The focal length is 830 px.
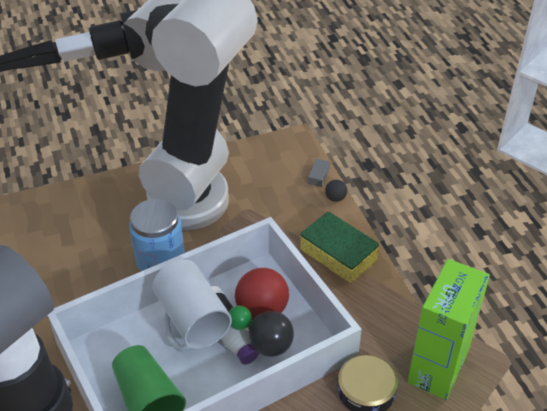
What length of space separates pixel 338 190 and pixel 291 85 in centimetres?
132.0

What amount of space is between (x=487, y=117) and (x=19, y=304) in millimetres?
2082

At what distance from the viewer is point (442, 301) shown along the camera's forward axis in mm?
1087

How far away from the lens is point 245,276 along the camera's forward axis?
4.107 ft

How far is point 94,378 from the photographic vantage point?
1.214 m

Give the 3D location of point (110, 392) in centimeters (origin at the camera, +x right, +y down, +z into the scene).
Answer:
(-23.6, 27.0, 119.8)

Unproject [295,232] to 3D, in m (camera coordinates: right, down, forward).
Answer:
(0.038, 0.046, 1.425)

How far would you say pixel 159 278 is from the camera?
4.007ft

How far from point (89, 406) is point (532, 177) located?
5.402 ft

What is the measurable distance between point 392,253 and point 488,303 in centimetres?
28.1

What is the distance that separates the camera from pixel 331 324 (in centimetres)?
125.6

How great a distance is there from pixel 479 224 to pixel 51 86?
144.0cm

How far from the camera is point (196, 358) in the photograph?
4.063 ft

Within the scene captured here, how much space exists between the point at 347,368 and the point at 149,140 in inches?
58.41

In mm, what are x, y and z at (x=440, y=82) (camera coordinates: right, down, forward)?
(552, -405, 2722)

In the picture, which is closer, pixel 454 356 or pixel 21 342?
pixel 21 342

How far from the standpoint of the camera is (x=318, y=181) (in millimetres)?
1495

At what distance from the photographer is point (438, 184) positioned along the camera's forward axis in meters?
2.379

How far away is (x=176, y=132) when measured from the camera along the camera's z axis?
4.275 feet
